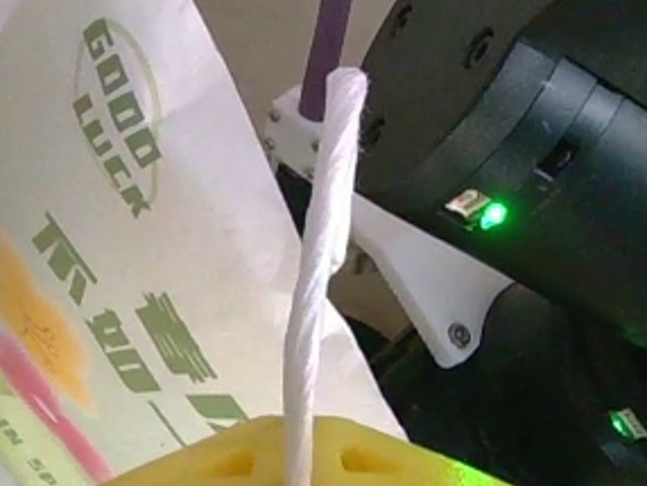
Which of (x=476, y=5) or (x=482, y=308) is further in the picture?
(x=482, y=308)

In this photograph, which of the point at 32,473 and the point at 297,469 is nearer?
the point at 297,469

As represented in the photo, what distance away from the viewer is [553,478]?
0.705 feet

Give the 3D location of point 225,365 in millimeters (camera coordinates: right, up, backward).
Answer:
(-19, -23, -170)

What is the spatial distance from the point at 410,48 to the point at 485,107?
0.03 meters

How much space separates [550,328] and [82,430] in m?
0.14

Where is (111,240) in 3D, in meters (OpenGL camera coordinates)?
(-0.043, 0.001, -0.179)

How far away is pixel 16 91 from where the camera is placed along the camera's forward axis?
18.2 cm

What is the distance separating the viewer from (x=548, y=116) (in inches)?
4.77

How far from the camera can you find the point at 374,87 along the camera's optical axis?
0.16m

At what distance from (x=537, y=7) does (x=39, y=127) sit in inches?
4.34

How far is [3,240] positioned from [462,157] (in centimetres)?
14.0

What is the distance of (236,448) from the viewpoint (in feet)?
0.28

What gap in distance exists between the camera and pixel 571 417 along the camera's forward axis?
0.20 m

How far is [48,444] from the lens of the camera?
29.7 cm

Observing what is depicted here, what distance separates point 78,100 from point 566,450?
131mm

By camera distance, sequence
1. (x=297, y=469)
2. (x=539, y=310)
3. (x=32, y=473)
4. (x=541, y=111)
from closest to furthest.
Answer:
(x=297, y=469) → (x=541, y=111) → (x=539, y=310) → (x=32, y=473)

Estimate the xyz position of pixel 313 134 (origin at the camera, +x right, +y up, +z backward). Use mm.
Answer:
(-3, 26, -214)

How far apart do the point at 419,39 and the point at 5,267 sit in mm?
135

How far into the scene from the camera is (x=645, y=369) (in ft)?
0.61

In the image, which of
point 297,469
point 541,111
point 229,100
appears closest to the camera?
point 297,469

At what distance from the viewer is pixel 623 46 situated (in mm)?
113
